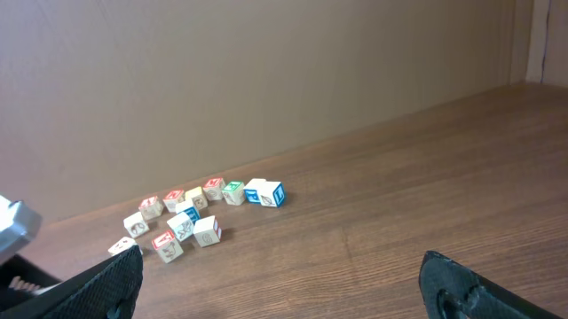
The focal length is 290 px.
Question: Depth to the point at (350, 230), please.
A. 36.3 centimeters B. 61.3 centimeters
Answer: A.

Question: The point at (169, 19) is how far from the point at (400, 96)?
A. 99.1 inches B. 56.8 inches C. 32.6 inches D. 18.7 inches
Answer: D.

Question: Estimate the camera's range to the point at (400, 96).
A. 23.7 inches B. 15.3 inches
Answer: A.

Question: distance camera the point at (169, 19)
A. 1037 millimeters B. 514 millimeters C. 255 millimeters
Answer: B.

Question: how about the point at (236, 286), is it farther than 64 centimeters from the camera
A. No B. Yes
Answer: A.

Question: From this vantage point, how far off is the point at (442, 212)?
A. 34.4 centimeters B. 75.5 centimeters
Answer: A.

